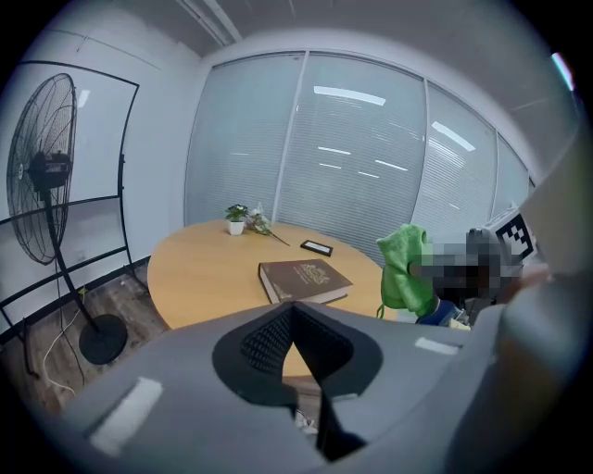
the surface at (212,309)/the surface at (272,155) closer to camera - the surface at (212,309)
the surface at (331,176) depth - 981 millimeters
the surface at (345,118) range from camera - 843 millimeters
the surface at (397,124) z distance from camera - 768 millimeters
the surface at (314,206) distance to camera - 1058 millimeters
distance from the surface at (212,309) to the surface at (201,248) - 290 millimeters
3D dist the surface at (331,176) to the surface at (314,206) - 264 millimeters
